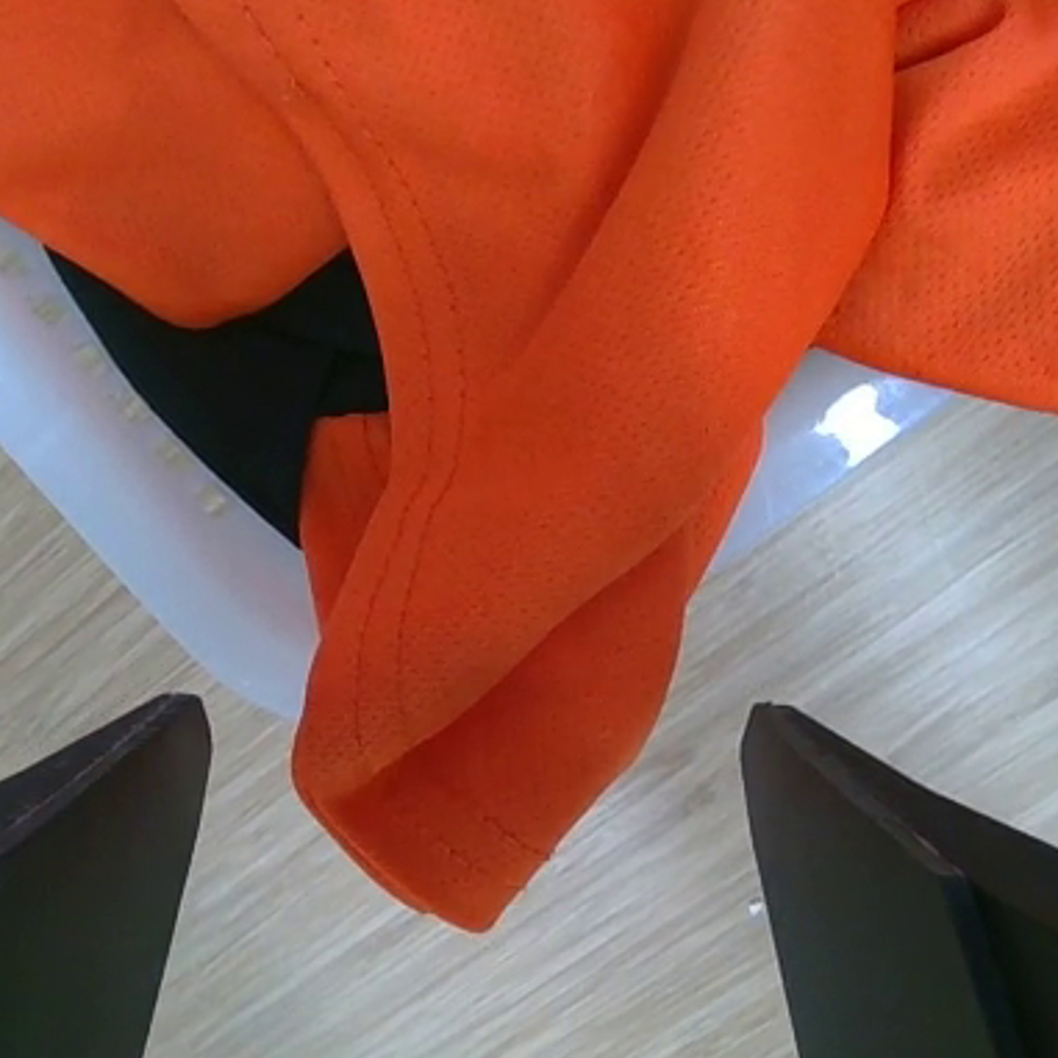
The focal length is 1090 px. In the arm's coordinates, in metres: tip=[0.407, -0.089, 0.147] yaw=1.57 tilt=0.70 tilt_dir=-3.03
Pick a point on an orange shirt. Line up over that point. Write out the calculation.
Orange shirt: pixel (540, 290)
Where the gripper would land: (467, 724)
Offset right in the picture: about 0.009 m
Offset up in the picture: about 0.059 m
Picture right, in the arm's axes = (cos(yaw), sin(yaw)) = (cos(1.57), sin(1.57)) = (0.001, 1.000)
Picture up, in the arm's axes = (-sin(yaw), cos(yaw)) = (-1.000, 0.001)
Move = offset right * picture right + offset up * picture up = 0.009 * (0.001, 1.000) + 0.059 * (-1.000, 0.001) = (-0.059, 0.009) m
Goal = tip + move = (0.407, -0.089) + (-0.059, 0.009) = (0.348, -0.080) m
Distance to move = sqrt((-0.059)^2 + 0.009^2) = 0.060 m
Already lined up (within 0.02 m)? 0.060 >= 0.02, so no
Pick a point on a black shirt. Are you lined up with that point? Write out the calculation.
Black shirt: pixel (248, 387)
Where the gripper would land: (467, 724)
Offset right in the picture: about -0.043 m
Offset up in the picture: about 0.045 m
Picture right, in the arm's axes = (cos(yaw), sin(yaw)) = (cos(1.57), sin(1.57)) = (0.001, 1.000)
Picture up, in the arm's axes = (-sin(yaw), cos(yaw)) = (-1.000, 0.001)
Move = offset right * picture right + offset up * picture up = -0.043 * (0.001, 1.000) + 0.045 * (-1.000, 0.001) = (-0.045, -0.043) m
Goal = tip + move = (0.407, -0.089) + (-0.045, -0.043) = (0.362, -0.132) m
Distance to move = sqrt((-0.045)^2 + (-0.043)^2) = 0.062 m
Lined up (within 0.02 m)? 0.062 >= 0.02, so no
